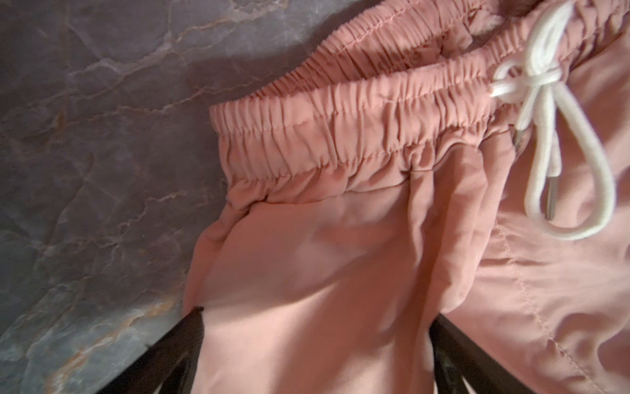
Select the object closer to the gripper's fingertips: the white drawstring @ column 536, row 89 or the cloth @ column 386, row 186.
the cloth
Gripper fixed: must the waistband @ column 388, row 92 move left to align with it? Return a boolean.
true
Moving the waistband @ column 388, row 92 toward the cloth @ column 386, row 186: up or down, as seen in the picture?
down
